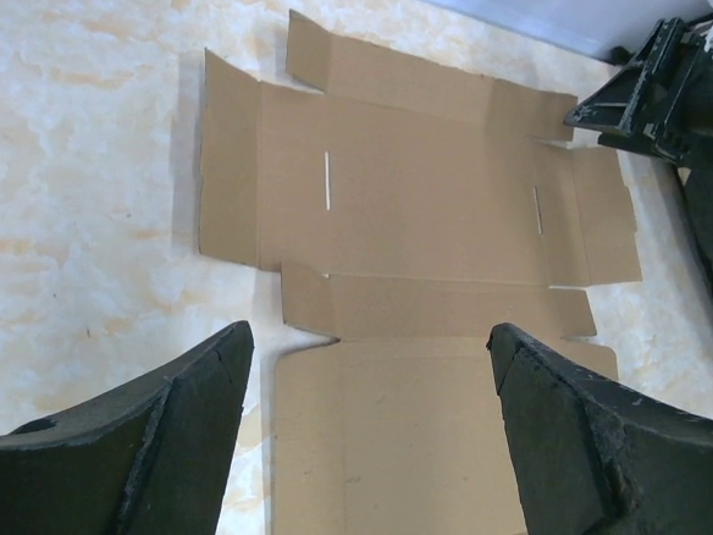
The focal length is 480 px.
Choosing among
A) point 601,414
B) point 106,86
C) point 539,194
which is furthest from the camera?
point 539,194

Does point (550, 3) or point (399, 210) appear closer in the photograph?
point (399, 210)

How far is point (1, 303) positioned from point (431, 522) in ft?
1.200

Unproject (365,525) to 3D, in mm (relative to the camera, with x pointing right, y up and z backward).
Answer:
(7, -208, -378)

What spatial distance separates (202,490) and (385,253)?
353 millimetres

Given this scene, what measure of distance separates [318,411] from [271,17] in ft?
1.220

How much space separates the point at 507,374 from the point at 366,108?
0.404 metres

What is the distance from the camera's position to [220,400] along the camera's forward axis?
0.120m

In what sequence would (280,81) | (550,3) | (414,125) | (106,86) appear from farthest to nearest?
(550,3), (414,125), (280,81), (106,86)

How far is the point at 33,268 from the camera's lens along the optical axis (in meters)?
0.337

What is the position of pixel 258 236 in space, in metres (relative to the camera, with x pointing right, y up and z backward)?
(-0.083, 0.026, -0.406)

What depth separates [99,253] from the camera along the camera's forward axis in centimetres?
35.6

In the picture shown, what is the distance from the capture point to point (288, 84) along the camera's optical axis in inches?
17.96

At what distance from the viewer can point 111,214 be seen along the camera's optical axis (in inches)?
14.40

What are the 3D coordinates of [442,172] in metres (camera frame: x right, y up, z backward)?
(0.091, 0.100, -0.503)

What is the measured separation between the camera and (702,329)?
2.013 ft

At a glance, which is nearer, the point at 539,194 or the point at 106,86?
the point at 106,86

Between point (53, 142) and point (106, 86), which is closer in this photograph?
point (53, 142)

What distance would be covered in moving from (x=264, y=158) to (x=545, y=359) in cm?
36.1

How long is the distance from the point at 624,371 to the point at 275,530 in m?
0.420

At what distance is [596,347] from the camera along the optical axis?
52.6 centimetres

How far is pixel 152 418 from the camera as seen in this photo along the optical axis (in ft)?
0.278

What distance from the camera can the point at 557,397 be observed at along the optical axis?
0.314 feet
